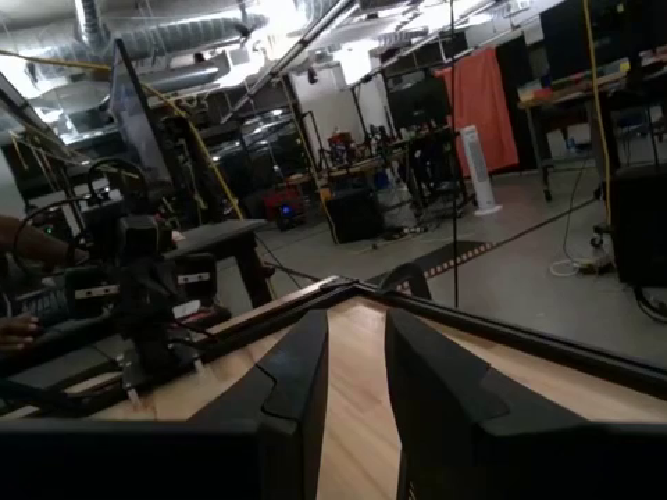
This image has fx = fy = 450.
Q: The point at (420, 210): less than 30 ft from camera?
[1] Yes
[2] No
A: 1
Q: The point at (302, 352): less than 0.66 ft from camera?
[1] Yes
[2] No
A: 1
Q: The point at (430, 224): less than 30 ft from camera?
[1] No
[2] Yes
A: 2
